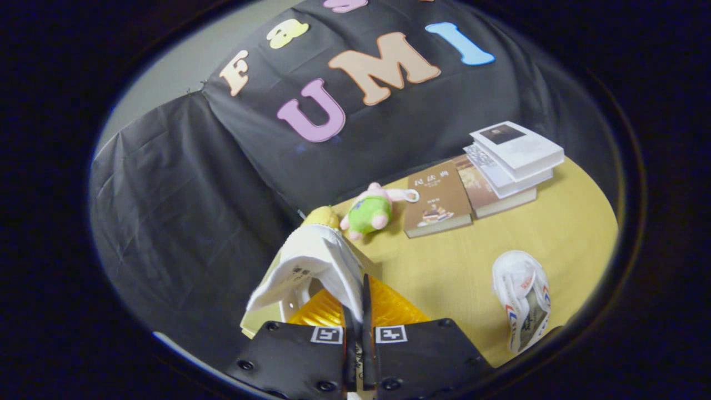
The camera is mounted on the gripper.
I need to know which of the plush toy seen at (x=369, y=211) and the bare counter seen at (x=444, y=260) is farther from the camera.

plush toy

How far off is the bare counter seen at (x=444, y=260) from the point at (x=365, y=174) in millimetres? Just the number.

608

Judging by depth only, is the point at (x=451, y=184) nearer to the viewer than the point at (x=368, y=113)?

Yes.

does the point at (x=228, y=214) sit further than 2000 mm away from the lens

No.

